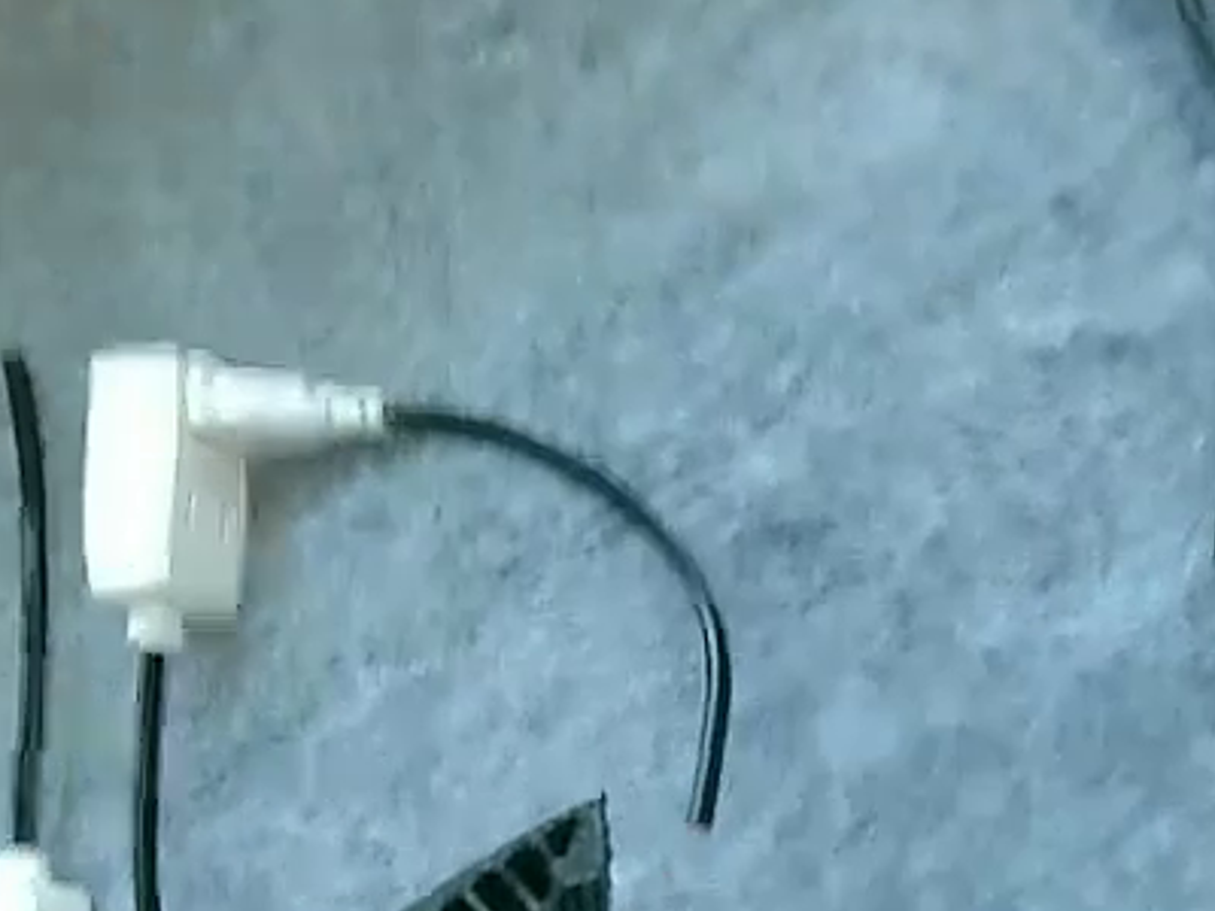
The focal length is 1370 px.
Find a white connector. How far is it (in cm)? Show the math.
Position in the image: (177, 417)
Opposite edges: (224, 622), (239, 367)
Span in pixels = √((239 − 224)² + (622 − 367)²) = 255 px
Actual span ≈ 5.2 cm
Depth = focal length × actual span ÷ span in pixels = 1370 × 5.2 ÷ 255 = 27.9 cm
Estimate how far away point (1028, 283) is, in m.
0.219
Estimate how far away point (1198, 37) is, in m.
0.213
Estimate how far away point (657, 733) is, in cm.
23.5
